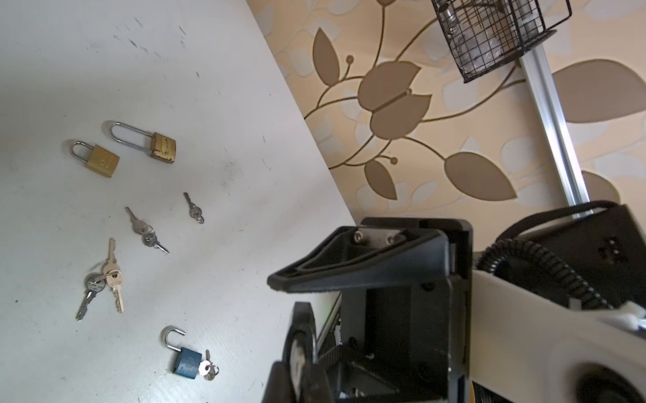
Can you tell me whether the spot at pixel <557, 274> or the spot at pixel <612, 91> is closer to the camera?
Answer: the spot at pixel <557, 274>
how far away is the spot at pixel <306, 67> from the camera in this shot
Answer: 27.3 inches
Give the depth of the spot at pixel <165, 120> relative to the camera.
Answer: 14.5 inches
